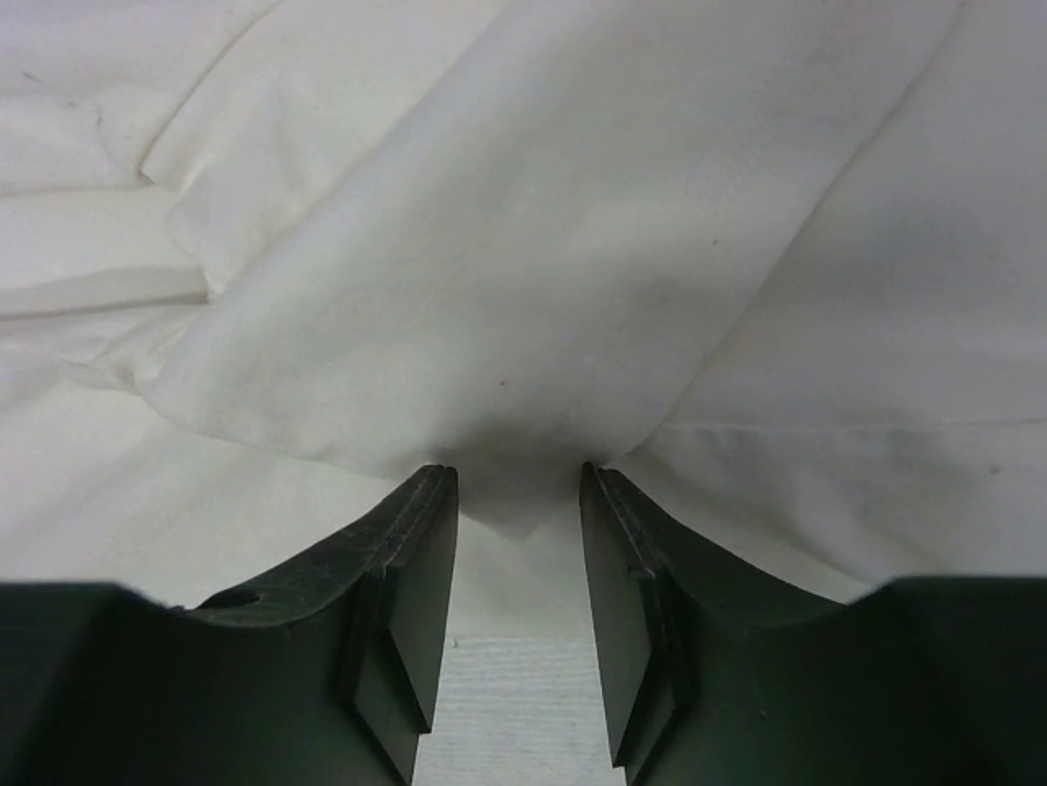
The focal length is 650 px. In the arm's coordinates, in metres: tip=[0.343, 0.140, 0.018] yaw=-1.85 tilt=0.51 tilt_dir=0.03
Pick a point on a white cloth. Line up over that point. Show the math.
White cloth: at (542, 297)
Going straight down, the gripper lands at: (511, 461)
Error right in the image: about 0.007 m
Error up in the image: about 0.040 m
Image right, in the arm's axes = (cos(yaw), sin(yaw)) = (cos(-1.85), sin(-1.85)) = (-0.276, -0.961)
Image up, in the arm's axes = (-sin(yaw), cos(yaw)) = (0.961, -0.276)
Move = error right * image right + error up * image up = 0.007 * (-0.276, -0.961) + 0.040 * (0.961, -0.276) = (0.037, -0.018) m
New position = tip + move = (0.343, 0.140) + (0.037, -0.018) = (0.380, 0.122) m
Length of the move = sqrt(0.037^2 + (-0.018)^2) = 0.041 m
Lined up before moving (within 0.02 m)? 0.041 >= 0.02, so no
